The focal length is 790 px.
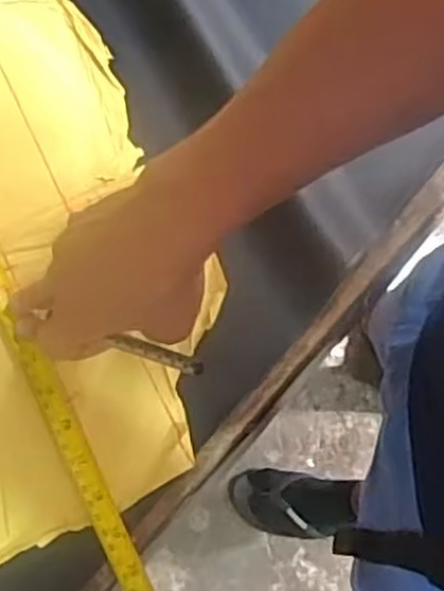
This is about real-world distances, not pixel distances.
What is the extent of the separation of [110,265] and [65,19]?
0.280 metres

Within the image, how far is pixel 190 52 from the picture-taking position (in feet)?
1.966

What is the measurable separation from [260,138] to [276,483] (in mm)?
1051

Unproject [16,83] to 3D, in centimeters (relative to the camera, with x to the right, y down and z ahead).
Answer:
(-15.4, -15.9, 59.0)

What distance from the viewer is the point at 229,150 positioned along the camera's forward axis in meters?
0.369

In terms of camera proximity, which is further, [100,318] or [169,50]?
[169,50]

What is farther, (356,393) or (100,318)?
(356,393)

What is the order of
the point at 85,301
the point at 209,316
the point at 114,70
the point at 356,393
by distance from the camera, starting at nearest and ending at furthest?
the point at 85,301 → the point at 209,316 → the point at 114,70 → the point at 356,393

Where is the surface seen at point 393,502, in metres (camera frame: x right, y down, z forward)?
(0.120, 0.146, 0.561)

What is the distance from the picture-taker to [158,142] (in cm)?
57.4

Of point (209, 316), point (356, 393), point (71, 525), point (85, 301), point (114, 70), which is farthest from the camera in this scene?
point (356, 393)

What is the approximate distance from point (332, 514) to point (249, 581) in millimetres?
180

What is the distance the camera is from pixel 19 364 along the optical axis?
1.714ft

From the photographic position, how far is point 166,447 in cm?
50.5

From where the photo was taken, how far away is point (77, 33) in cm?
60.1

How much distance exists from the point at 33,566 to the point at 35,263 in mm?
200

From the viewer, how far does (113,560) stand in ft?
1.590

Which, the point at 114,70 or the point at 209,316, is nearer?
the point at 209,316

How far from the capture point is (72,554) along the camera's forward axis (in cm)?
48.1

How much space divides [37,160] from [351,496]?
37.01 inches

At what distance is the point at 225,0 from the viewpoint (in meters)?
0.615

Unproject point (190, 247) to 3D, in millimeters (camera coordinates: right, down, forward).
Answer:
(-16, -24, 399)

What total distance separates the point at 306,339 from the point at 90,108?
0.231m
